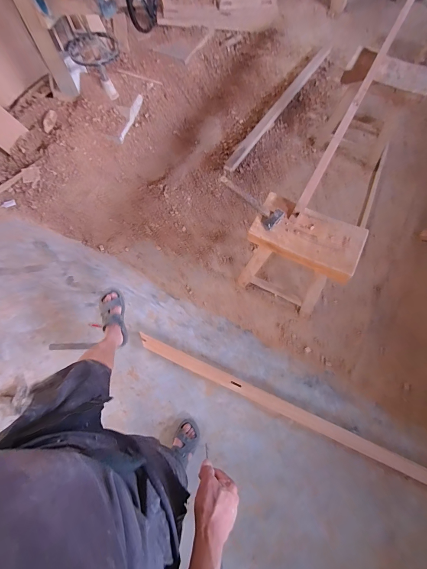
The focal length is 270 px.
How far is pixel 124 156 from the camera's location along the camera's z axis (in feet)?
6.45

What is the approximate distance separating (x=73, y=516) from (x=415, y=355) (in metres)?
1.78

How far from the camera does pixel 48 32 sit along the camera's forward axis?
5.562ft

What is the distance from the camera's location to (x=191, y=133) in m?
2.02

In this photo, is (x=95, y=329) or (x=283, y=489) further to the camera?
(x=95, y=329)

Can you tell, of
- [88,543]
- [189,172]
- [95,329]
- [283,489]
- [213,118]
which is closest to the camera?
[88,543]

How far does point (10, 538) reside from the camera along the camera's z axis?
20.0 cm

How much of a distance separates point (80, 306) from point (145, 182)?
955mm

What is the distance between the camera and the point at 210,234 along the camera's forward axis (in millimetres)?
1718

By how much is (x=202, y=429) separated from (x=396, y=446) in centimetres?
85.8

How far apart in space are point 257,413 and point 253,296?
0.61 m

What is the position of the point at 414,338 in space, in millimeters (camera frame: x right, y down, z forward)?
(1148, 311, 1556)

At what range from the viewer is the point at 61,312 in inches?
58.60

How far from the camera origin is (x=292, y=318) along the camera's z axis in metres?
1.52

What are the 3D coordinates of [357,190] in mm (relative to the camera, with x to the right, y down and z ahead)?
(944, -615, 1784)

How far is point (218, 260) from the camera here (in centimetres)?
164.5

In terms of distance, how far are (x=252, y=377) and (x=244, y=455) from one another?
13.49 inches

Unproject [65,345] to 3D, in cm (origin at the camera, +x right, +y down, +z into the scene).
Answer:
(-76.4, 31.7, 140.6)

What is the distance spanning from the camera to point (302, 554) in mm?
1129

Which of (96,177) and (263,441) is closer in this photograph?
(263,441)

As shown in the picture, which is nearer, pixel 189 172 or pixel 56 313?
pixel 56 313

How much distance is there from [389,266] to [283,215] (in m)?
0.92

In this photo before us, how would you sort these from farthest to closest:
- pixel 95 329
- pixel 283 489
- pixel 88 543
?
pixel 95 329 > pixel 283 489 > pixel 88 543
